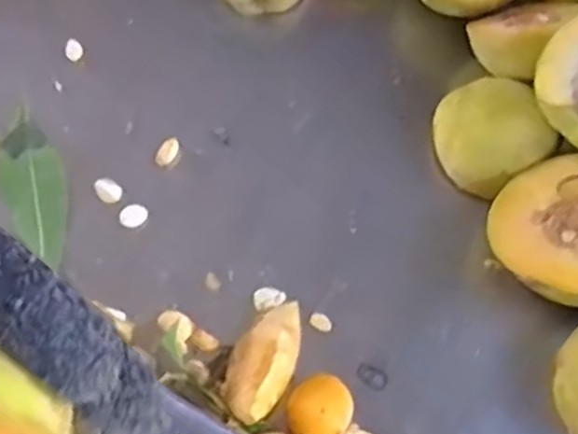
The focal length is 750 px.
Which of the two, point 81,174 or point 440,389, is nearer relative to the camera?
point 440,389

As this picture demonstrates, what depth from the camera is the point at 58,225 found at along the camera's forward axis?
35.6 centimetres

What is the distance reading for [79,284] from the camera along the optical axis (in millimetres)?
344

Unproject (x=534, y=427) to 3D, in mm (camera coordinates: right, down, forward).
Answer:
(105, 90, 311)

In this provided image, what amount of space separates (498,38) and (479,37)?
0.01 metres

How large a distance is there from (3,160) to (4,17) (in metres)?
0.10

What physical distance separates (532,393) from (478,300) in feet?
0.15

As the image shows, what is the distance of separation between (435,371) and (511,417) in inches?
1.46

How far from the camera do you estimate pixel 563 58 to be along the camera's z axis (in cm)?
31.8

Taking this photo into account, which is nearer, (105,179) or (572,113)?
(572,113)

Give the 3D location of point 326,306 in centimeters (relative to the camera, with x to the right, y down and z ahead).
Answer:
(1.7, 4.1, 33.8)

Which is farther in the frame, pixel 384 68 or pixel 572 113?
pixel 384 68

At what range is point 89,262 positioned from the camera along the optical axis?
34.9 centimetres

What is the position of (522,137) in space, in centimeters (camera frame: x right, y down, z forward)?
(10.7, -3.6, 33.9)

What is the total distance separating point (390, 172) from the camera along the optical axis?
1.181 feet

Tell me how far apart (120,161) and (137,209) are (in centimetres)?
2.7

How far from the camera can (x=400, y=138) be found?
1.211 ft

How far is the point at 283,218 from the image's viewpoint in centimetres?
35.2

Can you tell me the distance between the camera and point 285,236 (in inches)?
13.77

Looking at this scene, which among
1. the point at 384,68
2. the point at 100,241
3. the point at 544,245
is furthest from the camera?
the point at 384,68

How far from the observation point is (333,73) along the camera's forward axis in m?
0.40

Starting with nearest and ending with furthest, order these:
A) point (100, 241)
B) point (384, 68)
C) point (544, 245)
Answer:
point (544, 245) < point (100, 241) < point (384, 68)
